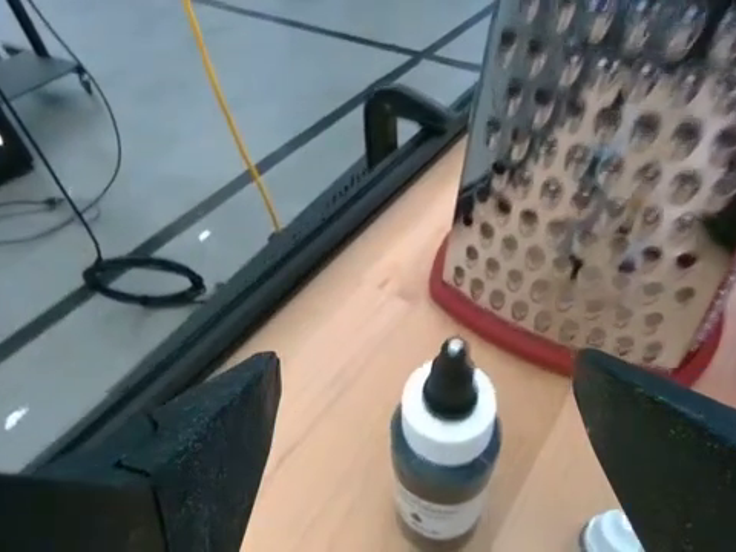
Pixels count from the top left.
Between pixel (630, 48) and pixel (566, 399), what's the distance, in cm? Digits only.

15.7

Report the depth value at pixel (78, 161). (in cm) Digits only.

196.9

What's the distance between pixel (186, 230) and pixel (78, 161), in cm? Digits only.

71.3

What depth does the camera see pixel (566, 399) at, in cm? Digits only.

23.9

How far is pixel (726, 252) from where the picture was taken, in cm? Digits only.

18.5

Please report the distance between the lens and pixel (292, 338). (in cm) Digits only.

27.6

